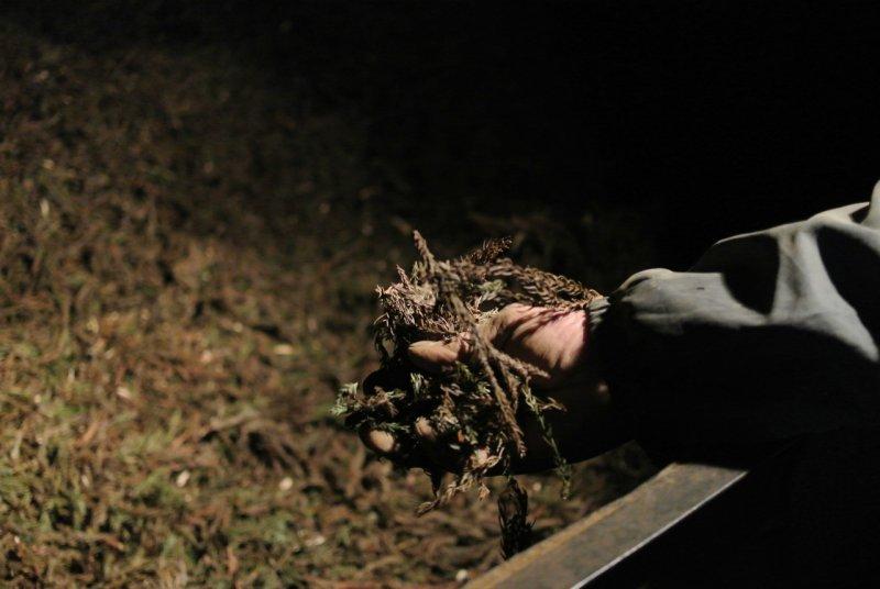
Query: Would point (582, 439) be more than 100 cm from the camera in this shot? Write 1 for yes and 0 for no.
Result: 0
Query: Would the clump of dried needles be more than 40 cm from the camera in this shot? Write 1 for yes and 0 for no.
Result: 1
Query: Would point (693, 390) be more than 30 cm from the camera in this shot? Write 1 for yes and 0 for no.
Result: 1
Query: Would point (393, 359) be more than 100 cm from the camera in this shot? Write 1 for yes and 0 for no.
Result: 0
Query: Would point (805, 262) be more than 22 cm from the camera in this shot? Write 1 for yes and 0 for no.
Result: 1
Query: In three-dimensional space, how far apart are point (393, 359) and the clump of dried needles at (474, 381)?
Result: 7.7 cm
